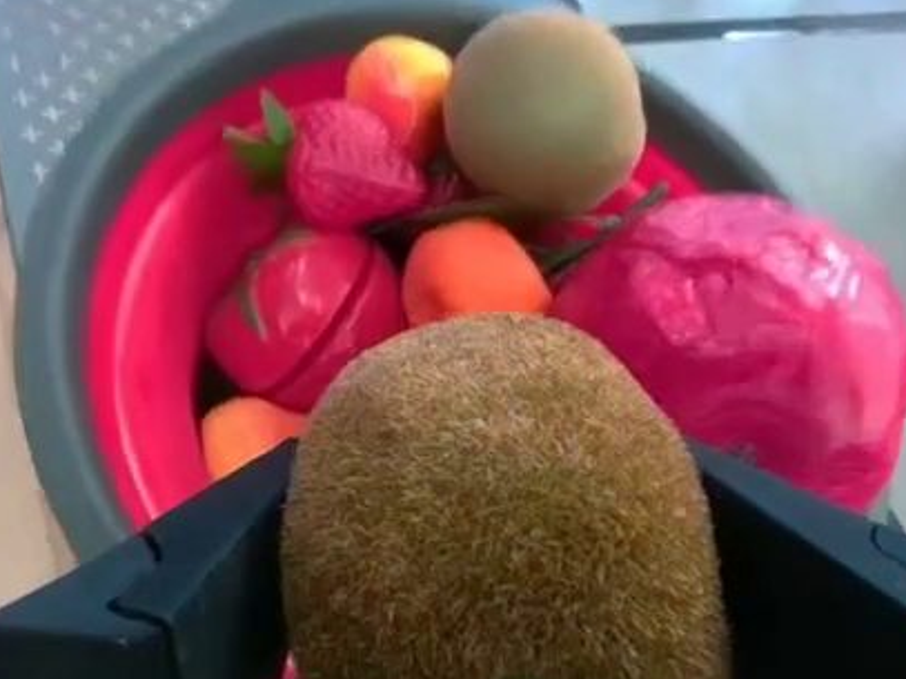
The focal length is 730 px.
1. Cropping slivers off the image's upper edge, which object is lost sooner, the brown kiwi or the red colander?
the red colander
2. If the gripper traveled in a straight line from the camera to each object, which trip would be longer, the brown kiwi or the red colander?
the red colander
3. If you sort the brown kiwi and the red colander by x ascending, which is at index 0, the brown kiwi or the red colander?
the red colander
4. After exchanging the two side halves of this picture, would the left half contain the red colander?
no
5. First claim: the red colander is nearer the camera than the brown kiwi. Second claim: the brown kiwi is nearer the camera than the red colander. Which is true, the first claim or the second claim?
the second claim
